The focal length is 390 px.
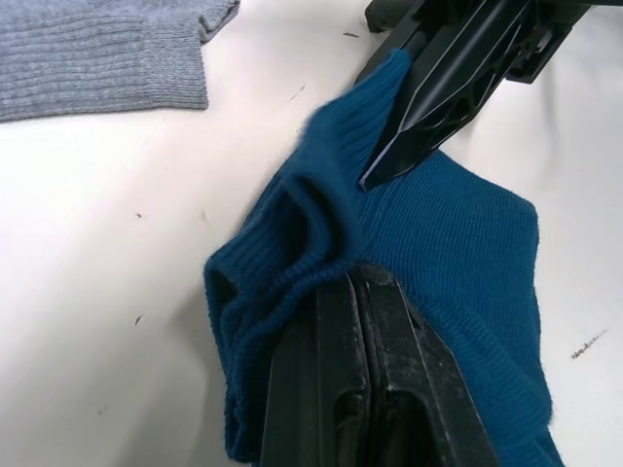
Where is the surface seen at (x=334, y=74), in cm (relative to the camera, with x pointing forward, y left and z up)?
(16.0, -1.0, 6.6)

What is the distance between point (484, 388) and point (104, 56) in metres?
0.15

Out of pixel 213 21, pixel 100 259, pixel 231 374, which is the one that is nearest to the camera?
pixel 231 374

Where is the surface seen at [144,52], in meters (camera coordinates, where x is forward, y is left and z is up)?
(0.129, 0.056, 0.062)

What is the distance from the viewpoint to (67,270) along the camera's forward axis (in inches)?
3.93

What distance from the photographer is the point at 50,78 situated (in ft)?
0.39

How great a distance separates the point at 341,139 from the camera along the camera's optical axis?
104mm

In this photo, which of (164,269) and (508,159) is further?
(508,159)

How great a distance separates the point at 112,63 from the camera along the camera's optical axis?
12.6 centimetres

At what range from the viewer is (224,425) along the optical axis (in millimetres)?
88

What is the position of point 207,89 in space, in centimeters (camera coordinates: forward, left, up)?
(14.1, 3.8, 5.3)

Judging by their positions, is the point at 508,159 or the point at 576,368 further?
the point at 508,159

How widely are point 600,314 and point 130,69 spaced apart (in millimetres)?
186

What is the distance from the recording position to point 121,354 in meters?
0.09

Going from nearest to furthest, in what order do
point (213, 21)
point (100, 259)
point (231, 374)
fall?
point (231, 374) → point (100, 259) → point (213, 21)

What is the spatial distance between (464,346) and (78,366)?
93 millimetres

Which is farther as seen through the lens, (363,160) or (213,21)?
(213,21)

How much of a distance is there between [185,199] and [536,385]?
0.356 feet

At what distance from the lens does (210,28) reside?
0.15 metres

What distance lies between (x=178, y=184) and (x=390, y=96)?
69mm

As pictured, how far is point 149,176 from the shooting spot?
11.8cm

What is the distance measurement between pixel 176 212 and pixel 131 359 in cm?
4.3

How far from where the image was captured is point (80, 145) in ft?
0.39
